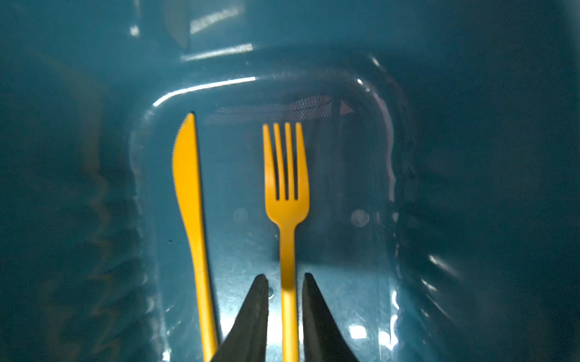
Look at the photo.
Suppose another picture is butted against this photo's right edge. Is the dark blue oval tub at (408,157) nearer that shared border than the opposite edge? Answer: yes
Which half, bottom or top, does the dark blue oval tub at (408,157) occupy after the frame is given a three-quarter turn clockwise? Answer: top
